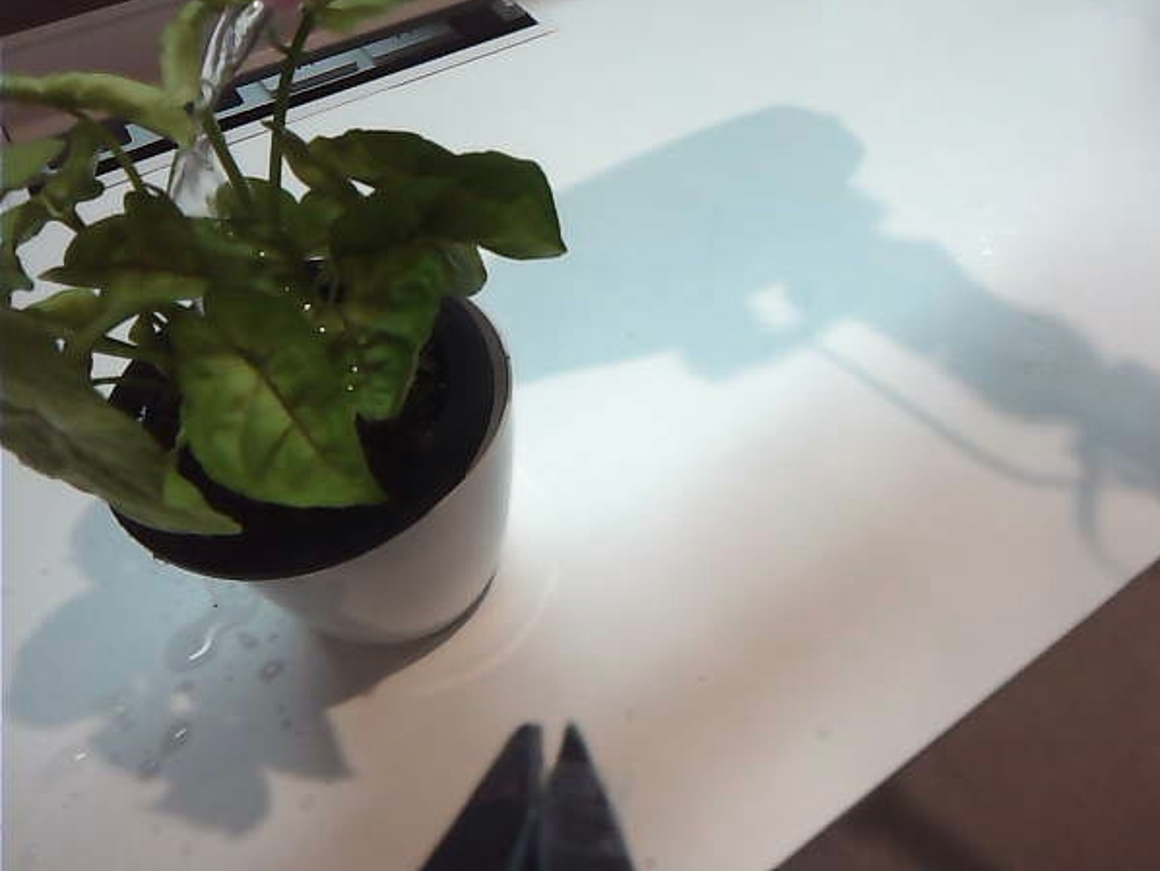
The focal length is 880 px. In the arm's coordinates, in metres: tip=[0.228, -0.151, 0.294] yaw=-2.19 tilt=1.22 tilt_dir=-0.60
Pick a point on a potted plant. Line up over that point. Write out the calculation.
Potted plant: pixel (295, 435)
Going straight down, the gripper lands: below the picture
Offset right in the picture ≈ -0.073 m
Offset up in the picture ≈ 0.094 m
Picture right, in the arm's axes = (cos(yaw), sin(yaw)) = (cos(-2.19), sin(-2.19)) = (-0.580, -0.814)
Picture up, in the arm's axes = (-sin(yaw), cos(yaw)) = (0.814, -0.580)
Move = offset right * picture right + offset up * picture up = -0.073 * (-0.580, -0.814) + 0.094 * (0.814, -0.580) = (0.119, 0.005) m
New position = tip + move = (0.228, -0.151) + (0.119, 0.005) = (0.347, -0.146) m
Length of the move = sqrt(0.119^2 + 0.005^2) = 0.119 m
Lined up before moving (within 0.02 m)? 0.119 >= 0.02, so no
